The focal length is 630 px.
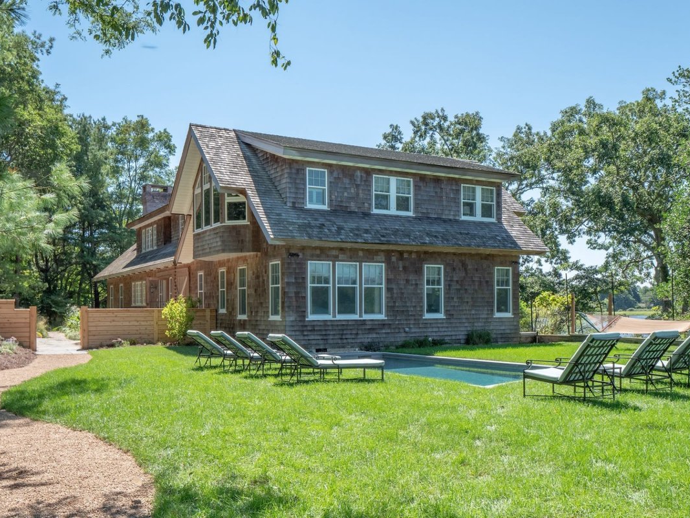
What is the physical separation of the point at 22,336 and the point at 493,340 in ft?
54.1

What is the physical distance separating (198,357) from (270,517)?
34.9ft

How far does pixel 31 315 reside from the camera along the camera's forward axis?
21.7 metres

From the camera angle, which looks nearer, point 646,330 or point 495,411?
point 495,411

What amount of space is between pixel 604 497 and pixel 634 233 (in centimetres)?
3499

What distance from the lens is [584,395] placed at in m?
9.51

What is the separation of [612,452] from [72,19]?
1095 cm

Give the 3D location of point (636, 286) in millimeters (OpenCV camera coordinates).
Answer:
(18564, 1750, 39902)

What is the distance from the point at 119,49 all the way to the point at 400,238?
11093 millimetres

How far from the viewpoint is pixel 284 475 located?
5.80m

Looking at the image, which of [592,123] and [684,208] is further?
[592,123]

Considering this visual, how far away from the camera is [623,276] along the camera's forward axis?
37.7 metres

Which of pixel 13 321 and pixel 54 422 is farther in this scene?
pixel 13 321

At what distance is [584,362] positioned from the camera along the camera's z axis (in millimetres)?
9386

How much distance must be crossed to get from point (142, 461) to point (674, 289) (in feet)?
75.5

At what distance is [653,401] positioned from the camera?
928cm

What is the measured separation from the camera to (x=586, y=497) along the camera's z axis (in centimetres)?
504

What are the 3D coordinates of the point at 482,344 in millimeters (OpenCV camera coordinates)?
(4779, 2987, 21874)

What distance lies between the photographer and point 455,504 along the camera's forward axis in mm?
4989

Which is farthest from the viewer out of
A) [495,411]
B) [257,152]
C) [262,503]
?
[257,152]

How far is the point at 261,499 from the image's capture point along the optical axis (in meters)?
5.20

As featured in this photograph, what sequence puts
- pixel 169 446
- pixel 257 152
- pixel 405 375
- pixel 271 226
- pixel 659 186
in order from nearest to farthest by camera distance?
1. pixel 169 446
2. pixel 405 375
3. pixel 271 226
4. pixel 257 152
5. pixel 659 186

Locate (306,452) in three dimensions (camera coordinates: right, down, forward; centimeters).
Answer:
(-40, 202, 656)
